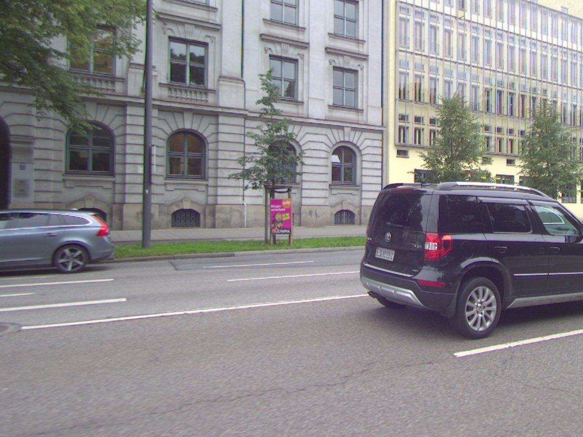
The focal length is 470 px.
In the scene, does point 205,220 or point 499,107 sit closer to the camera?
point 205,220

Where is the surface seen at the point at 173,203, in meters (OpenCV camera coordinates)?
(-5.78, -0.72, 24.51)

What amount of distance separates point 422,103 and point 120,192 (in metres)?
18.9

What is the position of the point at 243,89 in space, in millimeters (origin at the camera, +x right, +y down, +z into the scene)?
(-2510, -6687, 25633)

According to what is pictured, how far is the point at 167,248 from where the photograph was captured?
1488 centimetres

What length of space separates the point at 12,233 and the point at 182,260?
3.63 metres

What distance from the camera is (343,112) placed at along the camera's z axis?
92.5 feet

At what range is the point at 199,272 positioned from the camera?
32.6 feet

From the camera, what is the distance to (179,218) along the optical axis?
25.0 meters

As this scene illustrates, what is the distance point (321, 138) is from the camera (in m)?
27.6

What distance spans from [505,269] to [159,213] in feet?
69.0

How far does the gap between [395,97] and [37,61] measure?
68.9 feet

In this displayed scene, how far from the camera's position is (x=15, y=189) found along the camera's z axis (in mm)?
21629

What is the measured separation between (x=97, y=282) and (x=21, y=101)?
52.0 feet

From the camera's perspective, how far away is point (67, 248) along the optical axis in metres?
11.5

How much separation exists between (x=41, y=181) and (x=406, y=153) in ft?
65.3

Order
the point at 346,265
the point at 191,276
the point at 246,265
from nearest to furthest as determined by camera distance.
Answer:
the point at 346,265, the point at 191,276, the point at 246,265

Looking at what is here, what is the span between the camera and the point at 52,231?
11.3m

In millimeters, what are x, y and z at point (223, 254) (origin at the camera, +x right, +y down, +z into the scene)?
(-1995, 1033, 14686)

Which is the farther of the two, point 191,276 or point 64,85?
point 64,85

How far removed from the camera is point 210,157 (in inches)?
988

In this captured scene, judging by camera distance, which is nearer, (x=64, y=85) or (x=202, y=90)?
(x=64, y=85)

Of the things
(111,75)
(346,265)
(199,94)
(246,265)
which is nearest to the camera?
(346,265)
